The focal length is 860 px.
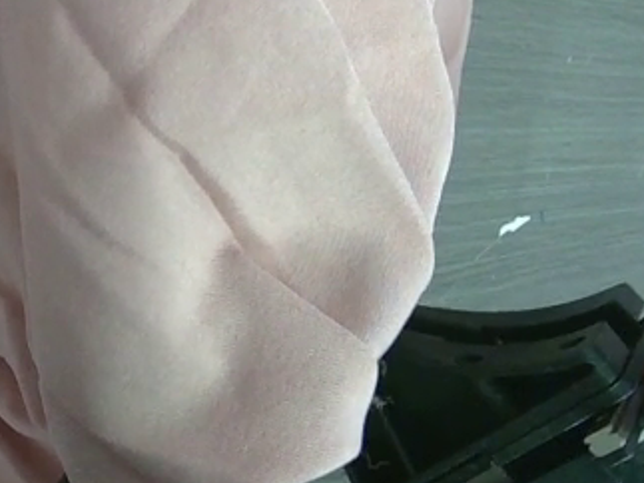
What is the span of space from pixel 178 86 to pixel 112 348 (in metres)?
0.031

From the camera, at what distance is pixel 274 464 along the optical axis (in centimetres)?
9.9

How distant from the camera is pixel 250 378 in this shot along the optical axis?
101 mm

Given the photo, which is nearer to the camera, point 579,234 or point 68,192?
point 68,192

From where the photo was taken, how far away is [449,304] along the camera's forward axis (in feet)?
1.637

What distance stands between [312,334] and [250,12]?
0.126ft

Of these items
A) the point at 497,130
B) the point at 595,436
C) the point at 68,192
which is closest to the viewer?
the point at 68,192

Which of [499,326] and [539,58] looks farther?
[539,58]

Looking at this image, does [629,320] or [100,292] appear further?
[629,320]

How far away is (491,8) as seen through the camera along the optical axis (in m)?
0.434

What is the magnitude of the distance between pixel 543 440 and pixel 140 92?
21.6 centimetres

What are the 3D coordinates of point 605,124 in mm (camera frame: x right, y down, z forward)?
(169, -72, 567)

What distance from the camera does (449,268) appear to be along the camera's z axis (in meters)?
0.488

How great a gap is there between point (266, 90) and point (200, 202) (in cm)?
1.5

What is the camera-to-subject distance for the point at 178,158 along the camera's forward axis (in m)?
0.098

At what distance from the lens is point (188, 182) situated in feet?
0.325

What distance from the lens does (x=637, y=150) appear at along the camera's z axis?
0.612 meters

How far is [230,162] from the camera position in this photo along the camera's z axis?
0.333 feet

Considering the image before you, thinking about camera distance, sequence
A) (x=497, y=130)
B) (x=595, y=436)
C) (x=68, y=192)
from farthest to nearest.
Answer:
(x=497, y=130) → (x=595, y=436) → (x=68, y=192)

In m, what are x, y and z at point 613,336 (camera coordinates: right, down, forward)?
(0.086, 0.029, 0.279)

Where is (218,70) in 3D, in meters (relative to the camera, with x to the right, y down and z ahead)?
(-0.012, -0.020, 0.100)

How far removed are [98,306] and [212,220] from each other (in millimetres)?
17

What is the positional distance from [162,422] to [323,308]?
0.081ft
